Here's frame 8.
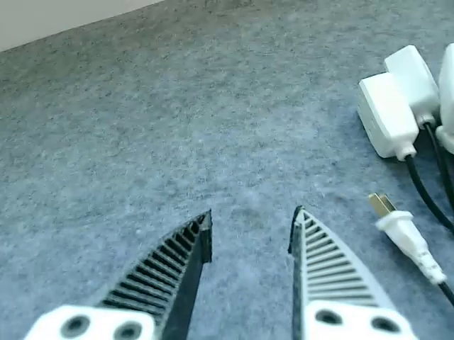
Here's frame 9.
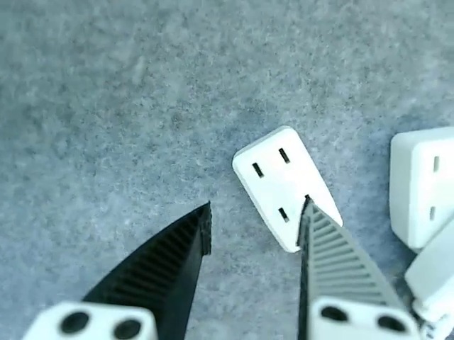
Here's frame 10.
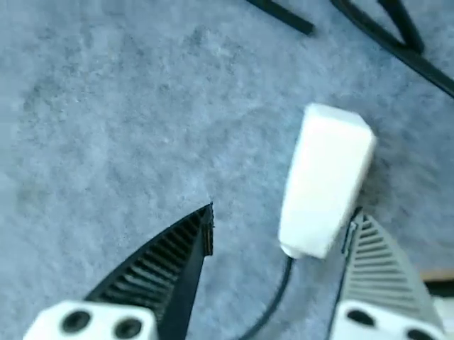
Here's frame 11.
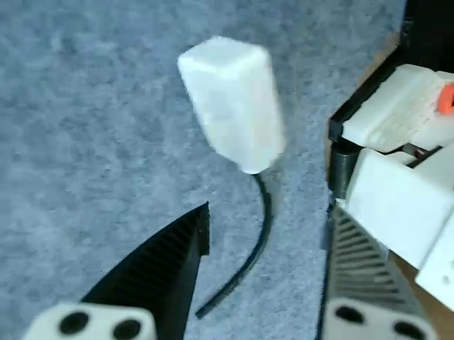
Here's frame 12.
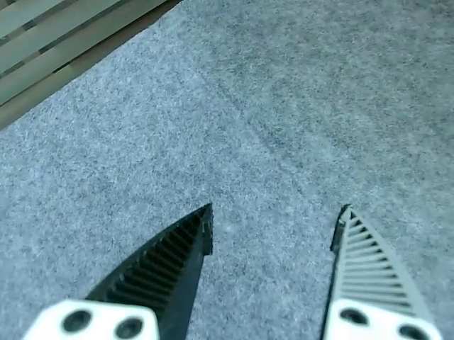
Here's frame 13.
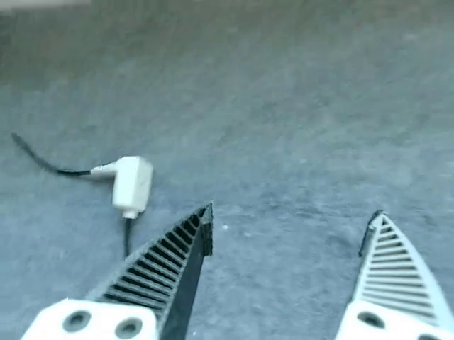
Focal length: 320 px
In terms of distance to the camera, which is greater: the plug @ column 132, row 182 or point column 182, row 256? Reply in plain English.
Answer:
I'd go with the plug @ column 132, row 182.
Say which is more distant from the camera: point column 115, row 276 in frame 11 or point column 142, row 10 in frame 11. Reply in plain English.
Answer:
It's point column 142, row 10 in frame 11.
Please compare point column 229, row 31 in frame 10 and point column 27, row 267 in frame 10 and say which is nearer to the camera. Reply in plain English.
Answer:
Going with point column 229, row 31 in frame 10.
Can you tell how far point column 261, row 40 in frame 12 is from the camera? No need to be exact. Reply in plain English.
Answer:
That's 23 centimetres.
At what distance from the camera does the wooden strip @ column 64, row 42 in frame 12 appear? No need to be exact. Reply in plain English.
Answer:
Approximately 23 centimetres.
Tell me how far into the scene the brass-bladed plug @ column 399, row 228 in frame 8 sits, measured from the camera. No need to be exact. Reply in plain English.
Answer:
I'd estimate 16 centimetres.
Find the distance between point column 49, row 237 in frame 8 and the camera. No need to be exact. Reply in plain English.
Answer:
About 24 centimetres.
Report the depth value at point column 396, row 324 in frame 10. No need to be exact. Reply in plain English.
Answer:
7 centimetres.
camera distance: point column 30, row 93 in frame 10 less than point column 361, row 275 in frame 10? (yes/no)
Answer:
No.
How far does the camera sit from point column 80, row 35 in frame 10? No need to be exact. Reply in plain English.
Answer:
Its depth is about 14 centimetres.
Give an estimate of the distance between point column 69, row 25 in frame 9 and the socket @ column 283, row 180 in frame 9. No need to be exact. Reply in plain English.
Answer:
Around 11 centimetres.
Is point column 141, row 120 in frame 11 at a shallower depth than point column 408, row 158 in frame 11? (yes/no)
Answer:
Yes.
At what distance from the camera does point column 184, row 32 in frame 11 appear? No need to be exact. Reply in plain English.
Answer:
Approximately 12 centimetres.
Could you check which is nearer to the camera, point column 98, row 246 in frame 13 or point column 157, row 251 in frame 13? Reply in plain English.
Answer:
Point column 157, row 251 in frame 13.
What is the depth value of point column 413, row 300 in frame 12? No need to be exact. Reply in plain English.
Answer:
Somewhere near 8 centimetres.
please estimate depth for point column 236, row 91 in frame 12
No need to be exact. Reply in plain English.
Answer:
It's 21 centimetres away.
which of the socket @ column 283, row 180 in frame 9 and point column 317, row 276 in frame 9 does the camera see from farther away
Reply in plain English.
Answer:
The socket @ column 283, row 180 in frame 9, it's more distant.
